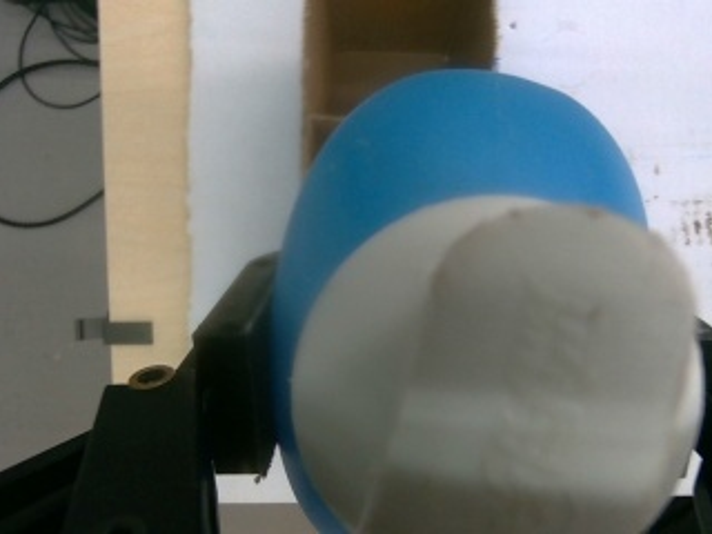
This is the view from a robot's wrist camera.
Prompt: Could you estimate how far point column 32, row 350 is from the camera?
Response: Approximately 111.5 cm.

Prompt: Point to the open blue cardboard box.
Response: I can't spot any open blue cardboard box.

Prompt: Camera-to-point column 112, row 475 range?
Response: Approximately 5.9 cm.

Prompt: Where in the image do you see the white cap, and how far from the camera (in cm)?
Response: column 532, row 368, 5.7 cm

